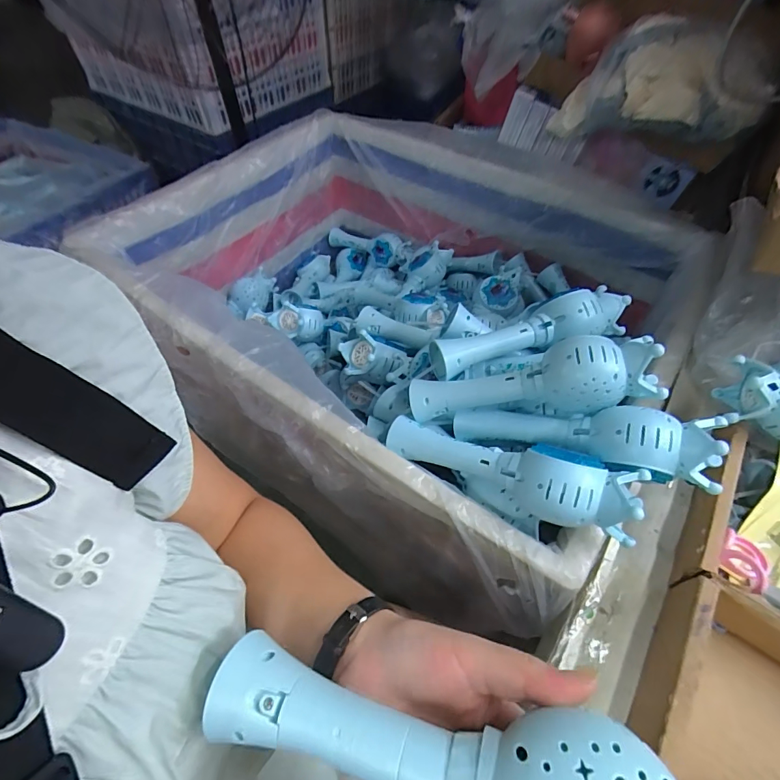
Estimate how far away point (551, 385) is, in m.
0.391
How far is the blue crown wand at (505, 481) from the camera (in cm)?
39.7
